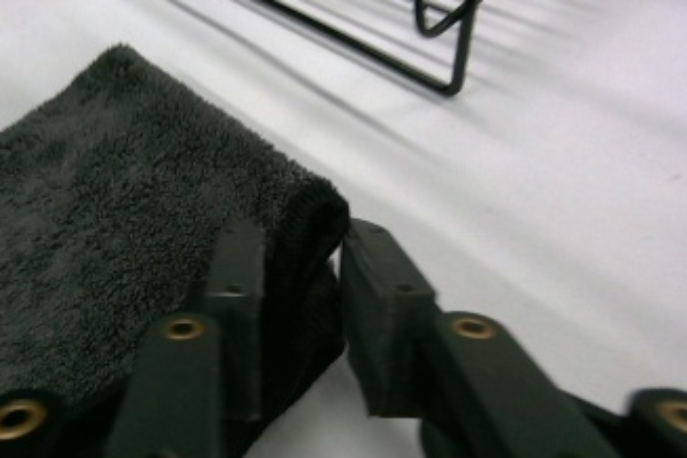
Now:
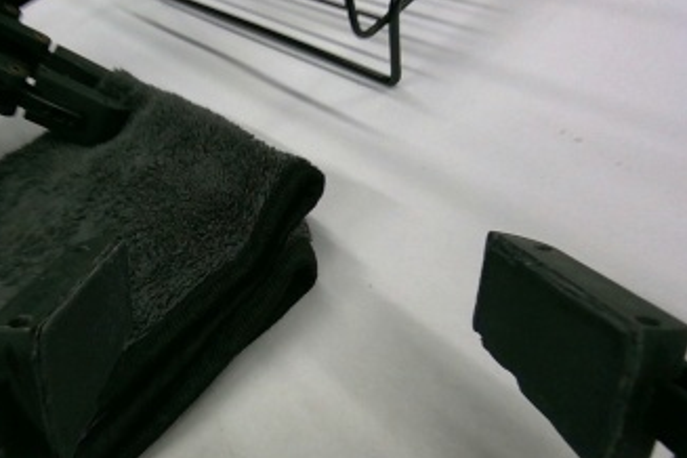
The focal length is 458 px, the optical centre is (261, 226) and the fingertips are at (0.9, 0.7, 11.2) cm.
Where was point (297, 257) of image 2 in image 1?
[317, 332]
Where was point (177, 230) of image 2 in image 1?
[174, 275]
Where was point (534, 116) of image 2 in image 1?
[635, 152]
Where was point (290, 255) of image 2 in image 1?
[309, 329]
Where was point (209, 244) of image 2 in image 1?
[211, 300]
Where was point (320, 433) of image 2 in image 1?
out of view
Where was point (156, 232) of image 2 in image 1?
[147, 276]
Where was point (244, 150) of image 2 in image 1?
[256, 167]
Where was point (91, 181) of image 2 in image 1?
[72, 197]
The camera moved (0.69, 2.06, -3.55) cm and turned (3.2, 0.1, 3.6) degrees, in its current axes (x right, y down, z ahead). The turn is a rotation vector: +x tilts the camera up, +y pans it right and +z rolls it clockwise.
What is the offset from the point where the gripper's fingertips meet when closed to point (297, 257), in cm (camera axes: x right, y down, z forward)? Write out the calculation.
Match in image 1: (317, 332)
Lens distortion: small
With the camera's turn undone = (317, 332) rotated by (-3.2, -0.1, -3.6) degrees = (324, 356)
Disparity in y = 356 - 257 = 99 px
Pixels from centre = 356 - 226 = 130 px
Depth = (focal length * move down - pixels from centre * move ahead) / disparity = (458 * 2.06 - 130 * (-3.55)) / 99 = (943.48 - (-461.5)) / 99 = 1404.98 / 99 = 14.2 cm
Right of the camera = (x - centre x) * depth / focal length = (297 - 261) * 14.2 / 458 = 1.1 cm
Down from the camera = (y - centre y) * depth / focal length = (257 - 226) * 14.2 / 458 = 1.0 cm
Offset = (right, down, depth) - fingertips = (1.1, 1.0, 14.2) - (0.9, 0.7, 11.2) = (0.2, 0.3, 3.0) cm
Between the fingers? no
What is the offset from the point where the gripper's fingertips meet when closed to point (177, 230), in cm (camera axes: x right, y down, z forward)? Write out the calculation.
Match in image 1: (174, 275)
Lens distortion: small
With the camera's turn undone = (174, 275) rotated by (-3.2, -0.1, -3.6) degrees = (177, 307)
Disparity in y = 307 - 230 = 77 px
Pixels from centre = 307 - 226 = 81 px
Depth = (focal length * move down - pixels from centre * move ahead) / disparity = (458 * 2.06 - 81 * (-3.55)) / 77 = (943.48 - (-287.55)) / 77 = 1231.03 / 77 = 16.0 cm
Right of the camera = (x - centre x) * depth / focal length = (177 - 261) * 16.0 / 458 = -2.9 cm
Down from the camera = (y - centre y) * depth / focal length = (230 - 226) * 16.0 / 458 = 0.1 cm
Offset = (right, down, depth) - fingertips = (-2.9, 0.1, 16.0) - (0.9, 0.7, 11.2) = (-3.8, -0.6, 4.8) cm
Between the fingers? no
